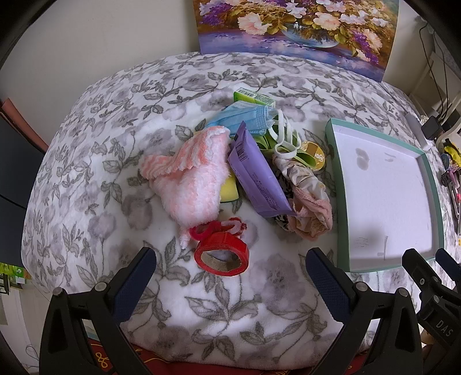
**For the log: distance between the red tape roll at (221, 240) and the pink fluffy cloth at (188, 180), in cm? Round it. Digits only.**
7

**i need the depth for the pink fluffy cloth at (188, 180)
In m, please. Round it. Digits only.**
0.17

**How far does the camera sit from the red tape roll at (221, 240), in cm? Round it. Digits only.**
17

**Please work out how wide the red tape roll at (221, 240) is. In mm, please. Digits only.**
57

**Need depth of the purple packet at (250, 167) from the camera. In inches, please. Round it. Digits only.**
7

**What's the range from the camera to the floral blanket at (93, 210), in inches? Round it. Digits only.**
9

